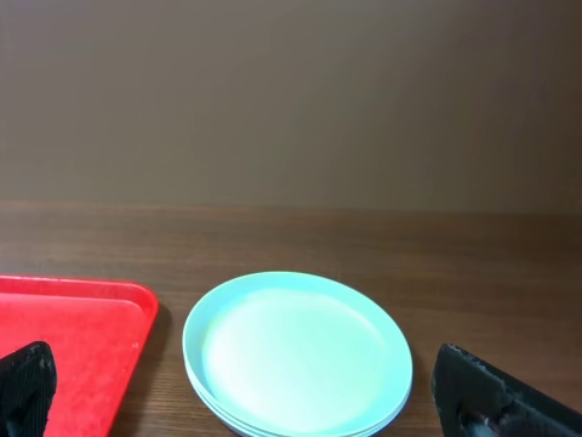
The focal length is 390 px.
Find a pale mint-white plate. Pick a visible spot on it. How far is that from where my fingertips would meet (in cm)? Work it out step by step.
Where the fingertips would meet: at (243, 361), depth: about 9.5 cm
Pale mint-white plate: at (297, 353), depth: about 32.9 cm
Ahead = object depth - fingertip depth = 32.9 - 9.5 = 23.4 cm
Right of the fingertips: about 4.5 cm
Down from the fingertips: about 8.0 cm
Total distance = sqrt(ahead^2 + right^2 + down^2) = sqrt(23.4^2 + 4.5^2 + 8.0^2) = 25.1 cm
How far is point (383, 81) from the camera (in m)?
0.53
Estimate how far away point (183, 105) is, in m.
0.56
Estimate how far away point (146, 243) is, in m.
0.51
